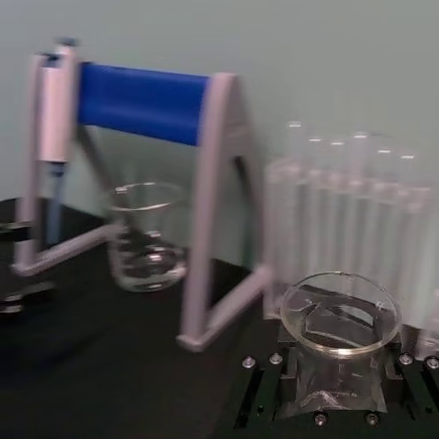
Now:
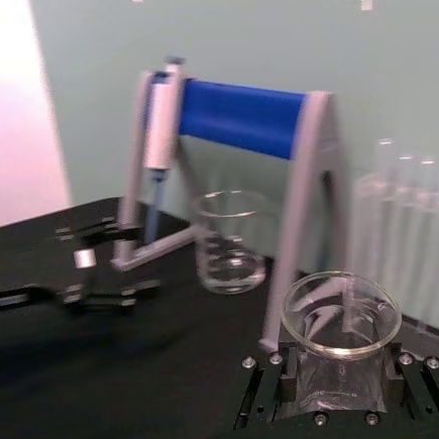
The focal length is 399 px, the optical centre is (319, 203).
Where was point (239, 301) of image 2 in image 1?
[158, 297]
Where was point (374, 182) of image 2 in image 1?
[287, 166]
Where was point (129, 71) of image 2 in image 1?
[24, 56]
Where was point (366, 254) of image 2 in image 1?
[285, 240]
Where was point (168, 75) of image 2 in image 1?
[59, 57]
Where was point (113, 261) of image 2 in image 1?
[14, 266]
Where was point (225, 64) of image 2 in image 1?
[130, 47]
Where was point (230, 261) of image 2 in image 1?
[149, 257]
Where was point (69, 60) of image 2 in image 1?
out of view
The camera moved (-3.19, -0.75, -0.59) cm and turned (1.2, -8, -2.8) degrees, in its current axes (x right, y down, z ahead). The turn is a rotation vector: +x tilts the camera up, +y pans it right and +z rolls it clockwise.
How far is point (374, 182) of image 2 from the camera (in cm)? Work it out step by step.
Same point in image 1: (287, 166)
Lens distortion: small
Without the rotation = (287, 166) rotated by (-1.2, 8, 2.8) degrees = (344, 174)
Shift in x = 344 - 374 = -30 px
Pixels from centre = 344 - 319 = 25 px
Depth = (focal length · move right - pixels from centre · move ahead) / shift = (399 · (-3.19) - 25 · (-0.59)) / (-30) = (-1272.81 - (-14.75)) / (-30) = -1258.06 / (-30) = 41.9 cm
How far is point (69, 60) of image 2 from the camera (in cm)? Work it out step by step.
Same point in image 1: out of view, so can't triangulate
Estimated depth ≈ 80.2 cm
